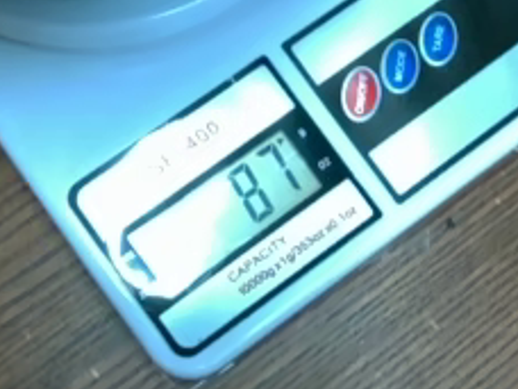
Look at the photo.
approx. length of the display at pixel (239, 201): 5.5 cm
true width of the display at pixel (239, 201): 2.1 cm
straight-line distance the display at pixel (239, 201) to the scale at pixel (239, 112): 2.5 cm
